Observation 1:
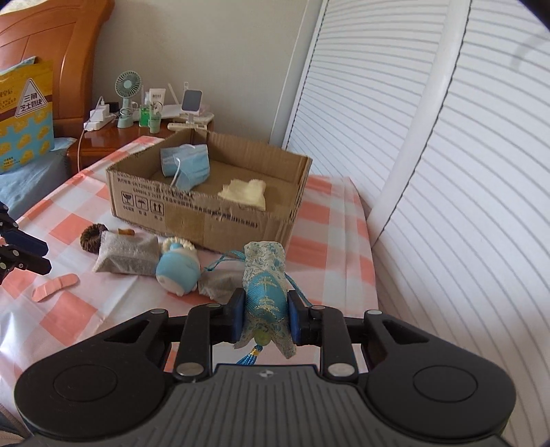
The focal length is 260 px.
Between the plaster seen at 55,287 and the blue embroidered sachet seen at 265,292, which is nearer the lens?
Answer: the blue embroidered sachet
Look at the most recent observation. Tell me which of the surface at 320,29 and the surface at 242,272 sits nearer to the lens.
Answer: It looks like the surface at 242,272 is nearer.
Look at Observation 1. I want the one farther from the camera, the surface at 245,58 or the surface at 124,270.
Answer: I'd go with the surface at 245,58.
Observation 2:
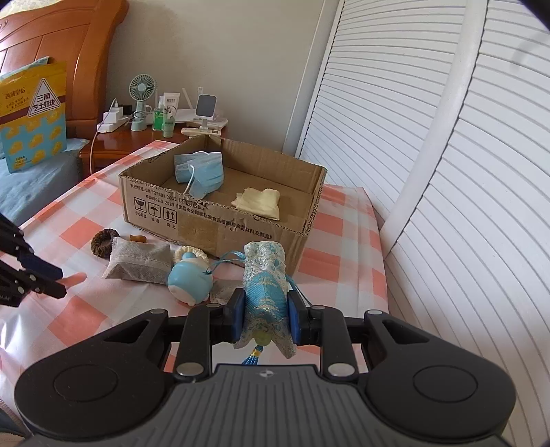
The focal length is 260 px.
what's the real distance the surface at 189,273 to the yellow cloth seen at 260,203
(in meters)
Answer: They're about 0.191 m apart.
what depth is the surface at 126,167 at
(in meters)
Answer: Estimated at 0.447 m.
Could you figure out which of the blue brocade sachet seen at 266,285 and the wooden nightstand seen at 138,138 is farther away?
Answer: I think the wooden nightstand.
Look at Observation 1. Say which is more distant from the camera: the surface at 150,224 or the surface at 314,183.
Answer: That would be the surface at 314,183.
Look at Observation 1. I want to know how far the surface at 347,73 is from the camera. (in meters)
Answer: 0.599 m from the camera.
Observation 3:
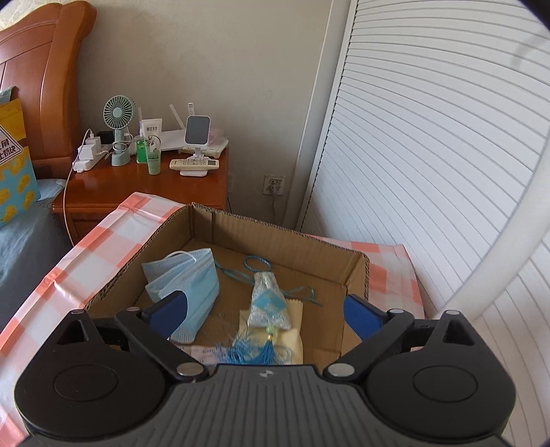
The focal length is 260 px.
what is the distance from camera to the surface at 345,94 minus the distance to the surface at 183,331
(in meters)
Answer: The surface at 345,94 sits 0.448 m further back.
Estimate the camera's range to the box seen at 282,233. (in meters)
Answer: It's roughly 0.324 m from the lens.
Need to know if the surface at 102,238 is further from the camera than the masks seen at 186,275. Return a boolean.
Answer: True
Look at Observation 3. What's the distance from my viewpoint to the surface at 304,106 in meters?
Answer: I'd say 0.811 m.
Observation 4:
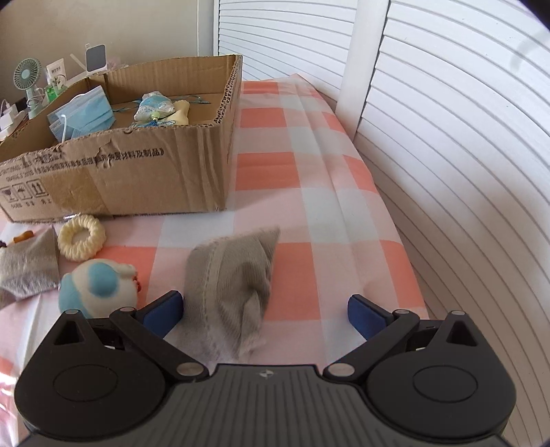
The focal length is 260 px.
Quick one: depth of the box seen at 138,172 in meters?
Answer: Depth: 0.150 m.
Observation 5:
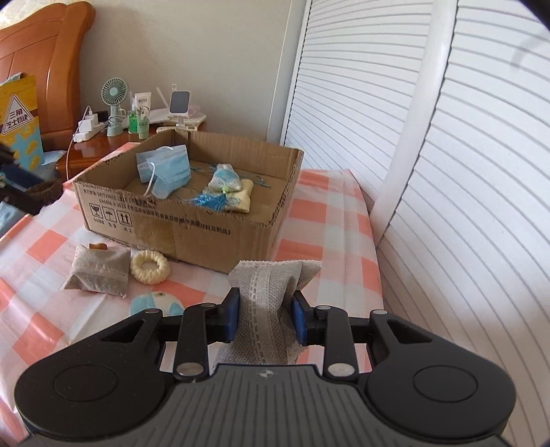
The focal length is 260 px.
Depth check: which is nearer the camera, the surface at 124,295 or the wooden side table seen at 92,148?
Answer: Should be the surface at 124,295.
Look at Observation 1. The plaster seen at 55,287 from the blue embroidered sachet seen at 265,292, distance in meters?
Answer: That's roughly 0.249 m.
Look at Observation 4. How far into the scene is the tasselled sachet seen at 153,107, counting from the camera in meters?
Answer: About 0.238 m from the camera.
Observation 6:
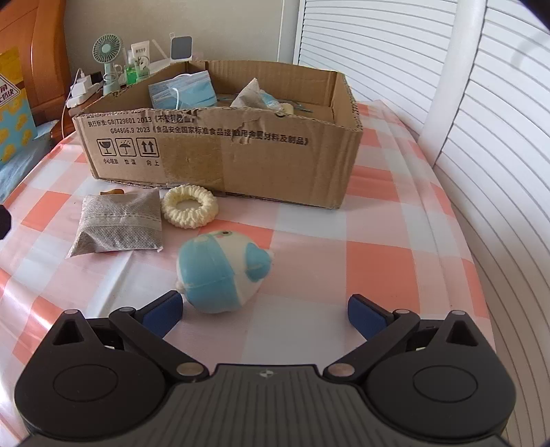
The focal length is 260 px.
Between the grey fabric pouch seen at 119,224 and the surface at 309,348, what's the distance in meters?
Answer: Close to 0.147 m.
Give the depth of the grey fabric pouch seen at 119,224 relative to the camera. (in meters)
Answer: It's roughly 0.157 m from the lens.
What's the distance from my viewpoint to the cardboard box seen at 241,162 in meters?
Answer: Close to 0.183 m.
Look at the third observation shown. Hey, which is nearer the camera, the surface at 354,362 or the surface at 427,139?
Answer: The surface at 354,362, it seems.
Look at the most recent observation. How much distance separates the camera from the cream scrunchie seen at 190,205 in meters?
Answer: The depth is 0.193 m.
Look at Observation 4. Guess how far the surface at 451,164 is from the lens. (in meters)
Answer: It's about 0.211 m away.
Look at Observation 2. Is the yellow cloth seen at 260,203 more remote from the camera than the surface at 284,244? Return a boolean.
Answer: True
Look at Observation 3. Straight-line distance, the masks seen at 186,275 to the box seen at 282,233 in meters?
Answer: 0.131 m or so.
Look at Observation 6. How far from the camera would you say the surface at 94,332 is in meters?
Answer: Maybe 0.071 m.
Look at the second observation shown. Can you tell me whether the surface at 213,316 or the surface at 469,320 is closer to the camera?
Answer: Looks like the surface at 213,316.
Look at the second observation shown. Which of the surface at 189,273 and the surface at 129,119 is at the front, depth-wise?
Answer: The nearer one is the surface at 189,273.
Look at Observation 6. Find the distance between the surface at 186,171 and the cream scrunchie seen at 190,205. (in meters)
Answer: They're about 0.029 m apart.
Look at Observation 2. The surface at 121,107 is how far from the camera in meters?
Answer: 0.728 m.
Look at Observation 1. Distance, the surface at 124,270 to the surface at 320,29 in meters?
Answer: Somewhere around 1.032 m.
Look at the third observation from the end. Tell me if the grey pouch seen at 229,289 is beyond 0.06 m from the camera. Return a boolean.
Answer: True
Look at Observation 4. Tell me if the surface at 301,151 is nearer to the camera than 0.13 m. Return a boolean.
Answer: False
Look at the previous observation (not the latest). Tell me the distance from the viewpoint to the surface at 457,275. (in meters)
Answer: Depth: 0.246 m.
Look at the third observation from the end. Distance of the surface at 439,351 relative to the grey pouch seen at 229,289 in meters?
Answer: Close to 0.103 m.
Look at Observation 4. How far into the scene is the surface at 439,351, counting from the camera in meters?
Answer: Roughly 0.061 m from the viewpoint.
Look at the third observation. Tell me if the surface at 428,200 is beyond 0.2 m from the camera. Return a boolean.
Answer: True
